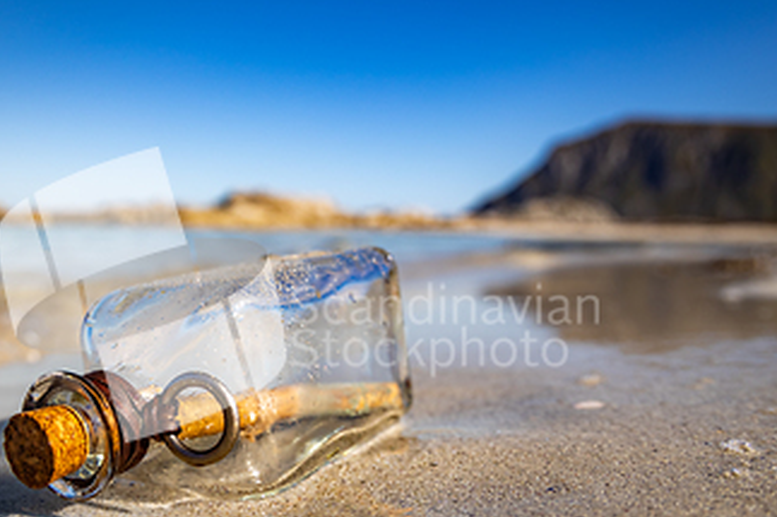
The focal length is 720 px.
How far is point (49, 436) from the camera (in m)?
0.16
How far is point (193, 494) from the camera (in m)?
0.19
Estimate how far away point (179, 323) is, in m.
0.20
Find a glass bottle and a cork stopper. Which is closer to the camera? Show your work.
Glass bottle: pixel (222, 378), depth ≈ 19.3 cm
Cork stopper: pixel (44, 446), depth ≈ 15.6 cm
Depths: 15.6 < 19.3
Closer to the camera: cork stopper
